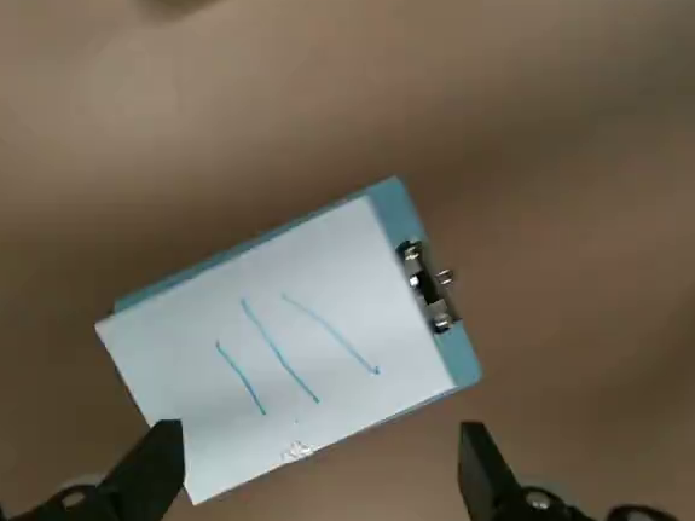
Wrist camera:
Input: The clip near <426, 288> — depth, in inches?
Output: Approximately 18.3 inches.
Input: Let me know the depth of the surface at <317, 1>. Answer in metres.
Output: Estimated at 0.441 metres.
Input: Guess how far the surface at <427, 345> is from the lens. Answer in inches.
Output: 18.4 inches.
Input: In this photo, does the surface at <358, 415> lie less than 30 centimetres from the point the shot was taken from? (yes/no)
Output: no
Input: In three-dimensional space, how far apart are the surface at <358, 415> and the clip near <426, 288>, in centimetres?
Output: Around 14.7 centimetres, point to point.
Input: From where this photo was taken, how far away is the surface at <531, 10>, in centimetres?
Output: The camera is 44.3 centimetres from the surface at <531, 10>.
